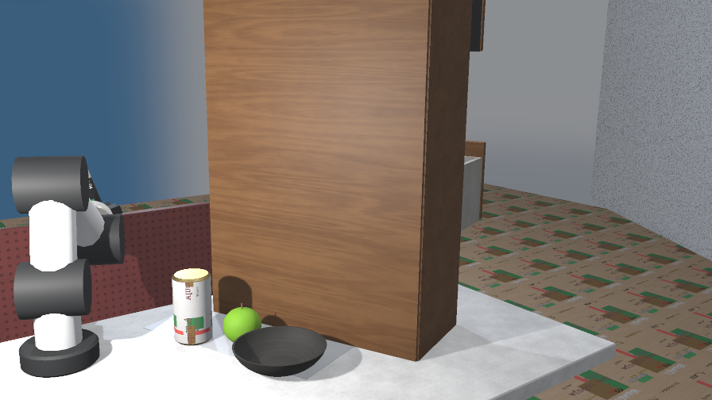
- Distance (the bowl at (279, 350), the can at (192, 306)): 167mm
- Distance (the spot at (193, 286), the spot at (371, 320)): 309mm
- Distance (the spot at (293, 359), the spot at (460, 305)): 414mm
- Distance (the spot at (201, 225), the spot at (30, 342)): 693mm
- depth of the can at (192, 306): 1139mm
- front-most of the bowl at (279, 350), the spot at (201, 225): the bowl at (279, 350)
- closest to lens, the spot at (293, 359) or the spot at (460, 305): the spot at (293, 359)
